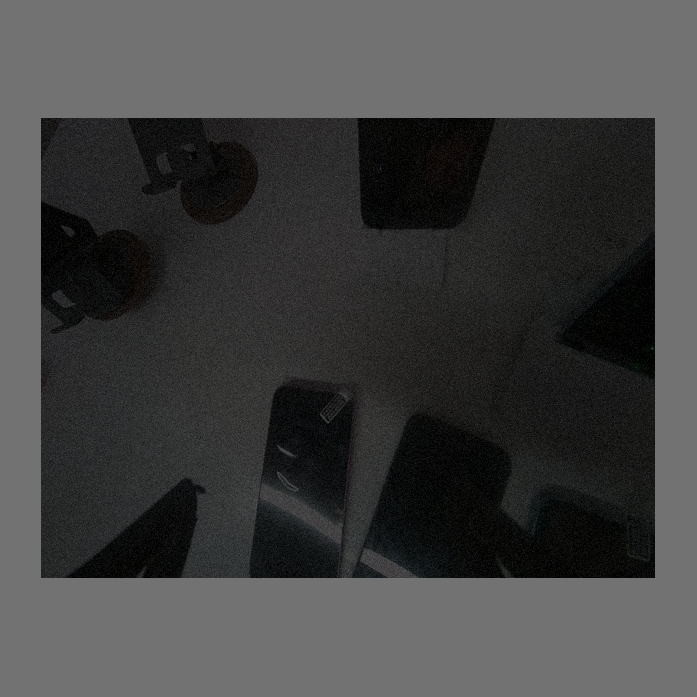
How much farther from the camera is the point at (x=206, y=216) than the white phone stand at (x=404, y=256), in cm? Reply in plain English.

Roughly 4.1 centimetres farther from the camera.

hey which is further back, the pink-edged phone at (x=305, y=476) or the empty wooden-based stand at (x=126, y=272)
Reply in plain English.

The empty wooden-based stand is the more distant one.

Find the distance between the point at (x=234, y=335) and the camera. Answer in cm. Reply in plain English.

It's roughly 24.4 centimetres from the lens.

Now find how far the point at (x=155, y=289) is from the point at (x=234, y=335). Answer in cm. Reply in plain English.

It's about 11.6 centimetres.

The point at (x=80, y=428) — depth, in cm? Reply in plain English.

Its depth is about 25.1 centimetres.

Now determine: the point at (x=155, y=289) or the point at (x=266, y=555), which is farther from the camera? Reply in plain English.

It's the point at (x=155, y=289).

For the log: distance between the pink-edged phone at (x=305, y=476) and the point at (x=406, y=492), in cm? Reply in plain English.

About 7.8 centimetres apart.

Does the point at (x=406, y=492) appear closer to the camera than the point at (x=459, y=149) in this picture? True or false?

false

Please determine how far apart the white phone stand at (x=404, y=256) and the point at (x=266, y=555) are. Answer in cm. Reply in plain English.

The distance is about 25.5 centimetres.

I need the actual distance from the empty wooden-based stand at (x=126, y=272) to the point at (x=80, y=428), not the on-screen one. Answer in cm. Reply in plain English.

16.5 centimetres or so.

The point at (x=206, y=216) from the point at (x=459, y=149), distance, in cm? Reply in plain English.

Just about 24.7 centimetres.

